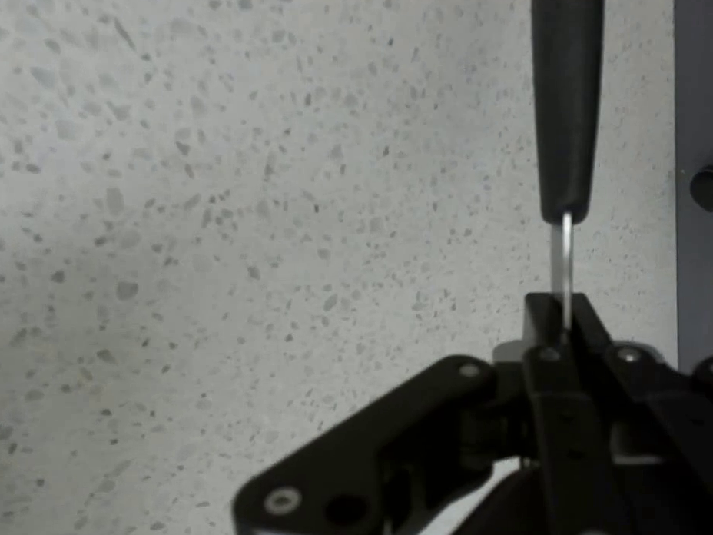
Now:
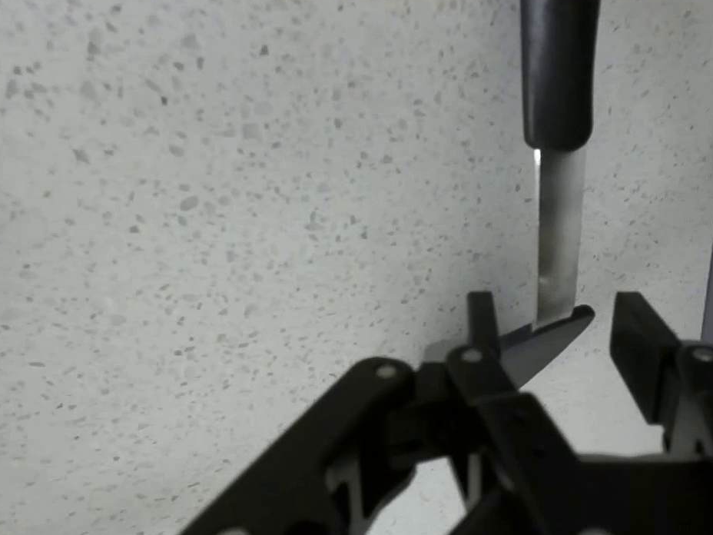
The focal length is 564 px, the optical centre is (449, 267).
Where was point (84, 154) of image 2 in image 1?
[256, 270]
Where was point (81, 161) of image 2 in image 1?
[252, 278]
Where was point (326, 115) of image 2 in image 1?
[427, 200]
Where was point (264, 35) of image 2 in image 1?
[386, 137]
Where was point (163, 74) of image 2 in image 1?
[316, 185]
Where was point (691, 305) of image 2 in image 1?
[669, 320]
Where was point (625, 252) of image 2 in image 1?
[624, 284]
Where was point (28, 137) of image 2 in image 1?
[216, 262]
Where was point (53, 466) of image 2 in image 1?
out of view
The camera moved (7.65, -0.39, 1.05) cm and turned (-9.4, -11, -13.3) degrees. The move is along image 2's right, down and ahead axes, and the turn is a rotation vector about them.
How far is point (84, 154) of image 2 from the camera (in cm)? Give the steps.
Same point in image 1: (256, 270)
Lens distortion: small
Corrected for the turn = (256, 270) rotated by (9.4, 11, 13.3) degrees = (383, 148)
Parallax in x = 383 − 84 = 299 px
Pixels from centre = 383 − 449 = -66 px
Depth = (focal length × move right − pixels from centre × move ahead) ÷ parallax = (564 × 7.65 − (-66) × 1.05) ÷ 299 = (4314.6 − (-69.3)) ÷ 299 = 4383.9 ÷ 299 = 14.7 cm
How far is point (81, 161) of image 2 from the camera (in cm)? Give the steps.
Same point in image 1: (252, 278)
Lens distortion: small
Corrected for the turn = (252, 278) rotated by (9.4, 11, 13.3) degrees = (378, 155)
Parallax in x = 378 − 81 = 297 px
Pixels from centre = 378 − 449 = -71 px
Depth = (focal length × move right − pixels from centre × move ahead) ÷ parallax = (564 × 7.65 − (-71) × 1.05) ÷ 297 = (4314.6 − (-74.55)) ÷ 297 = 4389.15 ÷ 297 = 14.8 cm
